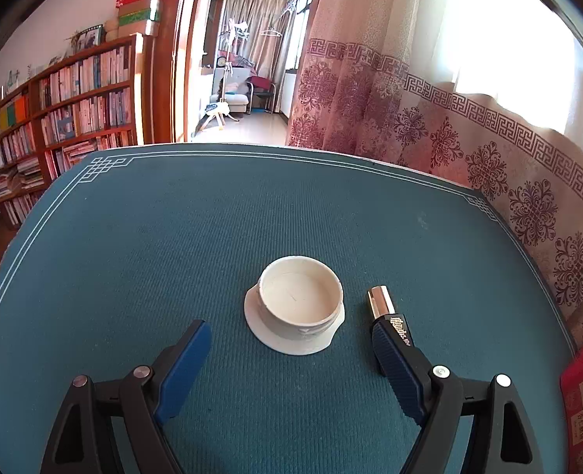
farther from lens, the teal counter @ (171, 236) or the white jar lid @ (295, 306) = the teal counter
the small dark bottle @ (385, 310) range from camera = 5.4 inches
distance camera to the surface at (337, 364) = 5.0 inches
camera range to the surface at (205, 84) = 114.4 inches
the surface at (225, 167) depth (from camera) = 10.7 inches
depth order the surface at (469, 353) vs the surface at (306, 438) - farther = the surface at (469, 353)
